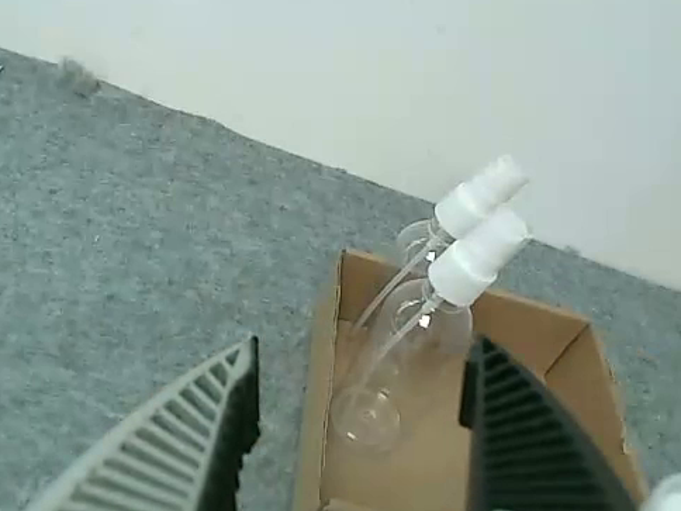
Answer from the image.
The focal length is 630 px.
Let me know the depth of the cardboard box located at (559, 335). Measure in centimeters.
That's 36.0 cm.

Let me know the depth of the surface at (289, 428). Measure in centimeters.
That's 28.3 cm.

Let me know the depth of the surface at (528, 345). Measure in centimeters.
That's 35.5 cm.

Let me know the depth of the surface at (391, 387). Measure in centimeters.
That's 31.7 cm.

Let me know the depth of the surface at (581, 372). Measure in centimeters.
That's 34.9 cm.

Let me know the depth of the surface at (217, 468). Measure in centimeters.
That's 9.3 cm.

